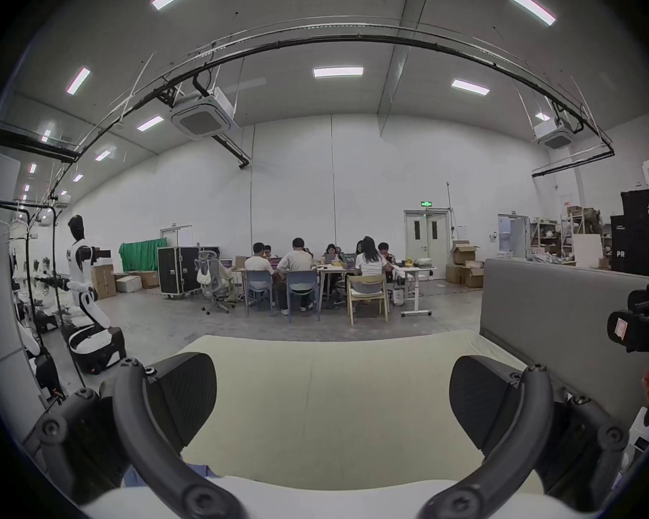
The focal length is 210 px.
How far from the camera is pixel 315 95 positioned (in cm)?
476.6

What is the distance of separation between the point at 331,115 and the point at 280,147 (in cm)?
200.2

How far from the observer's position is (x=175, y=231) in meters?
6.49

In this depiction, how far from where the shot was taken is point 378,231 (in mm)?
5944

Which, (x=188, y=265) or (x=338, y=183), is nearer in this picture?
(x=188, y=265)

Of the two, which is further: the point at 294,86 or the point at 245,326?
the point at 294,86

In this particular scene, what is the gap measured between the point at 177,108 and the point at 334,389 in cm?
405.4

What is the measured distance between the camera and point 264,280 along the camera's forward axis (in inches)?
136.00

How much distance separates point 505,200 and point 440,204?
9.827ft

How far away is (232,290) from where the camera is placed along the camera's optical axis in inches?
159.75

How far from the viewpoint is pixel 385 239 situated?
594.3 centimetres

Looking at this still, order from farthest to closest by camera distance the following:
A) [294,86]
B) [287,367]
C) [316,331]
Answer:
[294,86], [316,331], [287,367]

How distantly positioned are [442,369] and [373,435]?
530mm

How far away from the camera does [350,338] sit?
2.45 m

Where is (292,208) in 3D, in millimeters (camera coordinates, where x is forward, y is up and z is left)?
(6085, 1510, 979)

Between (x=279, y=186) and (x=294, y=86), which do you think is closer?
(x=294, y=86)

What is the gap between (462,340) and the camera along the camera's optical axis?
42.06 inches

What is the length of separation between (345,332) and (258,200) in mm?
5056

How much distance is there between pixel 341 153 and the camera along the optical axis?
586.8 centimetres

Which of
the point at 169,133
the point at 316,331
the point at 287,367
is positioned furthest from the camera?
the point at 169,133

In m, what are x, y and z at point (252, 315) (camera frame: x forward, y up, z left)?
(3.469, -0.987, 1.267)

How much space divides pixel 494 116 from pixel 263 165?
8.15 m

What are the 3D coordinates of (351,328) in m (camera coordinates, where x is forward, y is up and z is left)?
(2.764, -0.954, -0.370)
